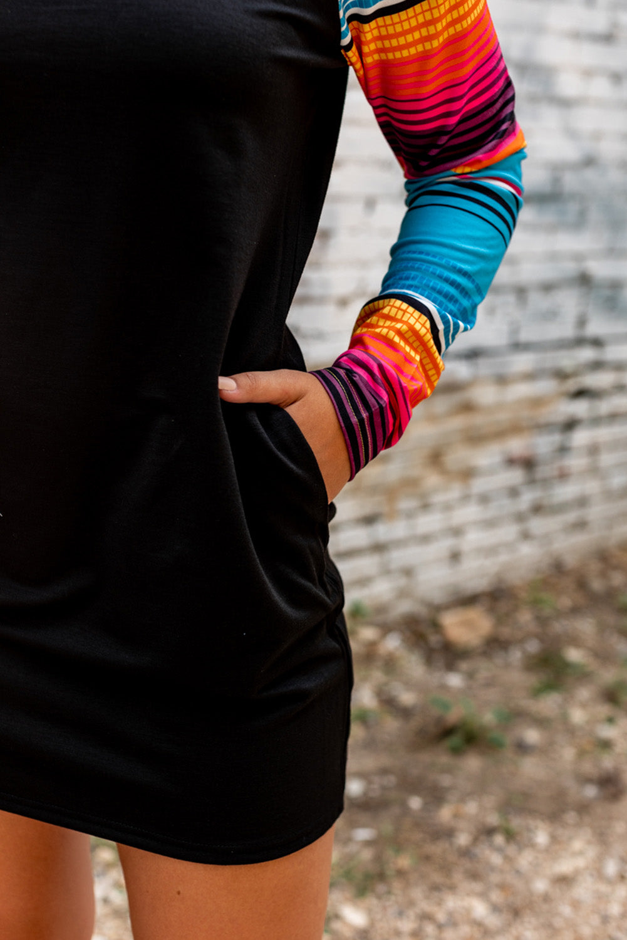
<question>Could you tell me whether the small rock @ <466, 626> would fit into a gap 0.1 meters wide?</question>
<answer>Yes</answer>
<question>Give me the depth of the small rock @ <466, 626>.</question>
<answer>2106 millimeters</answer>
